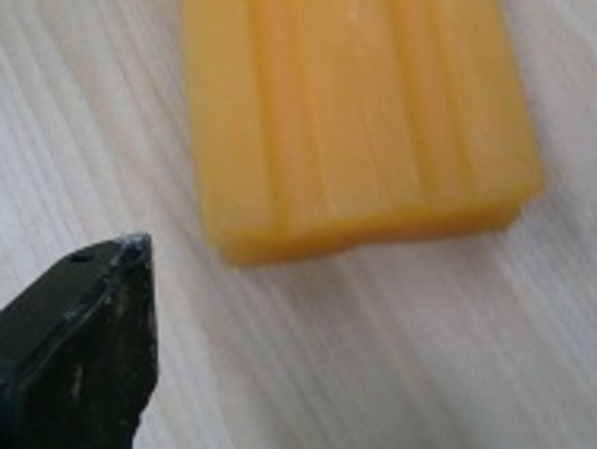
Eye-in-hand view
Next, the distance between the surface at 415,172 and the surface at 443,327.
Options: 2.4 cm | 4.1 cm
4.1 cm
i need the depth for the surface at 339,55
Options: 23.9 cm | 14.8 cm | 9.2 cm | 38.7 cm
14.8 cm
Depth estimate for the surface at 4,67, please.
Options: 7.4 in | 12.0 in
7.4 in
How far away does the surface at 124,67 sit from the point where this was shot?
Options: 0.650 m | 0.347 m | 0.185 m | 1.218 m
0.185 m
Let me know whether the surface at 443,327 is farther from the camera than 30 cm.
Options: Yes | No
No
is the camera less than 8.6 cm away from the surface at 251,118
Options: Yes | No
No
